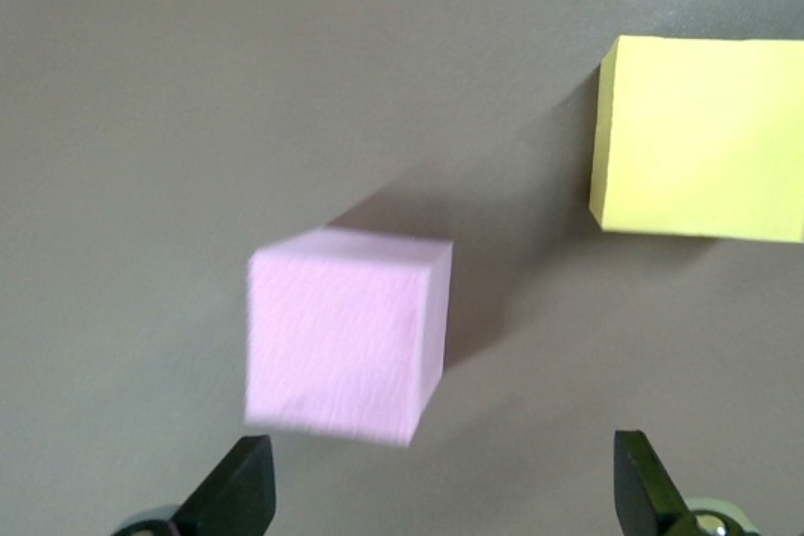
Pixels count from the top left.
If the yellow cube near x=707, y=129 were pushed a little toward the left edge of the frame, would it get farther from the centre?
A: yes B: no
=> B: no
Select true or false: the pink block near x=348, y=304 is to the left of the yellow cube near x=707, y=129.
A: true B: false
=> A: true
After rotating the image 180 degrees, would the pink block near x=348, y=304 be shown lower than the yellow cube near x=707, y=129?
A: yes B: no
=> B: no
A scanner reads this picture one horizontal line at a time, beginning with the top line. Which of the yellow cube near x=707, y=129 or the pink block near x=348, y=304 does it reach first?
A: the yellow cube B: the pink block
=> A: the yellow cube
